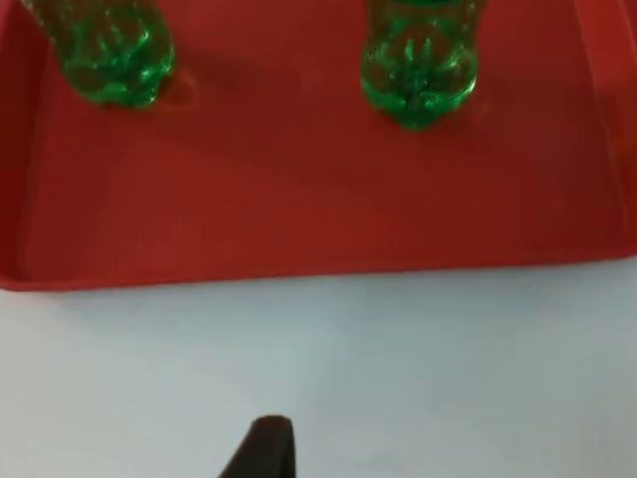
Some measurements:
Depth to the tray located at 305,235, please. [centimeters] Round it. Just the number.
38
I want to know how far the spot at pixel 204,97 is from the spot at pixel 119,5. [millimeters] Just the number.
75
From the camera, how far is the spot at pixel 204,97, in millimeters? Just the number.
424
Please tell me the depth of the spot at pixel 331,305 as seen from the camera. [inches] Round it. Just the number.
14
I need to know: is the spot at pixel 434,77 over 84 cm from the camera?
No
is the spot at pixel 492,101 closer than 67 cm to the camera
Yes
